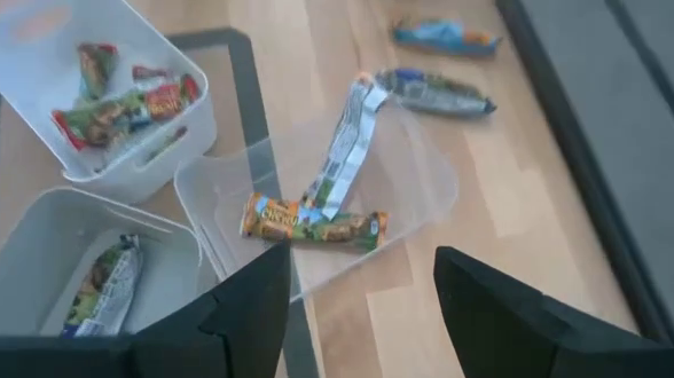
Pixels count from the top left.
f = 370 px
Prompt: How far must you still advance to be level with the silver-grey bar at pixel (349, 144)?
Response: approximately 9.1 in

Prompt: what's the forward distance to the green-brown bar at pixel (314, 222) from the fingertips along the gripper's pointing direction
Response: approximately 8.5 in

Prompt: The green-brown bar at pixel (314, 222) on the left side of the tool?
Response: yes

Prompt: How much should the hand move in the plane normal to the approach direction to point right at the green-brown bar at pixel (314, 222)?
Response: left: 0.9 in; down: 3.2 in

